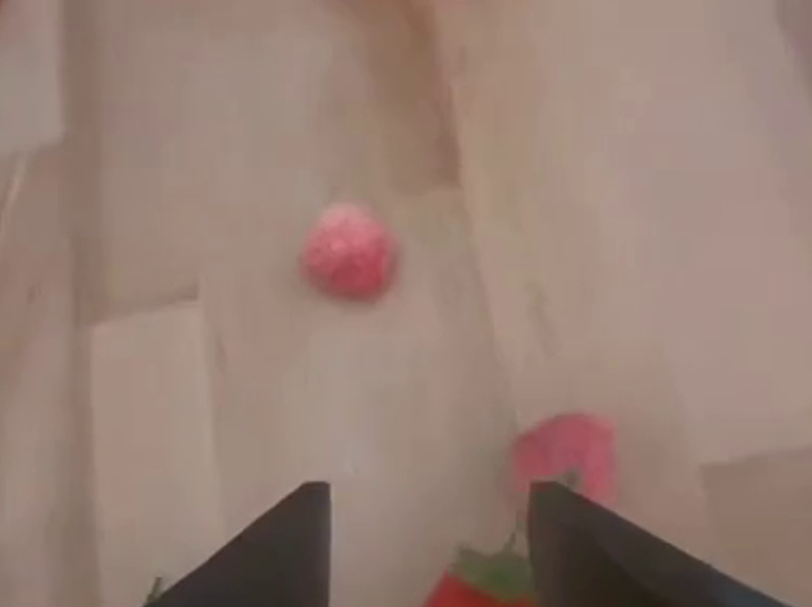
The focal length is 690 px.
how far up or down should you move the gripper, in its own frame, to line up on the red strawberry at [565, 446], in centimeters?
down: 2.4cm
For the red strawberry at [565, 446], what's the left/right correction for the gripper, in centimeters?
right: 4.0cm
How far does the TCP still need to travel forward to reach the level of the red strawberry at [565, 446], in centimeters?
7.0cm
